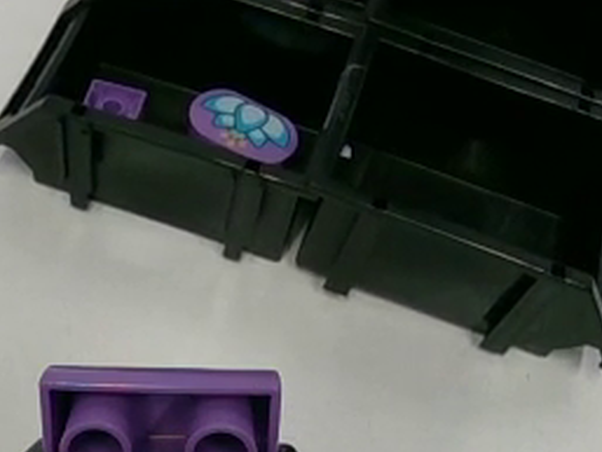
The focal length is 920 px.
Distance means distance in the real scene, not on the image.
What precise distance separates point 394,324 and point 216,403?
390 mm

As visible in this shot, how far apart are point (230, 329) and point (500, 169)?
0.20 meters

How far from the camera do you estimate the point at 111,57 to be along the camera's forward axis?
0.57 metres

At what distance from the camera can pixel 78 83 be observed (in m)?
0.54

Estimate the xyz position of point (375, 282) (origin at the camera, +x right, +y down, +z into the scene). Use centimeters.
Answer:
(3.9, 3.1, 49.7)

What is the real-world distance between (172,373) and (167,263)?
1.261 ft

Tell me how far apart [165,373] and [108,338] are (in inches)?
14.09

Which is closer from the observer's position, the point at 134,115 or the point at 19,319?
the point at 19,319

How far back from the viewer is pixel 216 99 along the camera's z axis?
1.735ft

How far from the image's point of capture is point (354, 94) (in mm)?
480

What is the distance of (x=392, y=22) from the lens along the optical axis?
0.52 metres

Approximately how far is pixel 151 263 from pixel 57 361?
78mm

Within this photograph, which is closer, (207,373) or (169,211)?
(207,373)

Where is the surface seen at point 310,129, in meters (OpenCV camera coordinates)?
(0.004, -0.056, 0.563)

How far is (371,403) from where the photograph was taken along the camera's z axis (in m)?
0.47

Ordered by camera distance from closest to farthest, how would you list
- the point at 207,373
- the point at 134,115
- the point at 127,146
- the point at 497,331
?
1. the point at 207,373
2. the point at 127,146
3. the point at 497,331
4. the point at 134,115

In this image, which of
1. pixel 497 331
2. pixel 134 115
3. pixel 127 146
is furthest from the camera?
pixel 134 115

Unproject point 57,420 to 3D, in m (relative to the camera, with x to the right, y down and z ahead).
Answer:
(-0.033, 0.026, 0.119)

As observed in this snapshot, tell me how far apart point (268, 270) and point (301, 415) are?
0.289ft

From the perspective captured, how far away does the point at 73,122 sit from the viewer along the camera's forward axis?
0.45m

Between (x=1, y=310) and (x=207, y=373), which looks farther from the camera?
(x=1, y=310)

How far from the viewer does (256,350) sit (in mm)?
475

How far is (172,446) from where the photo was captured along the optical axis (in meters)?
0.12
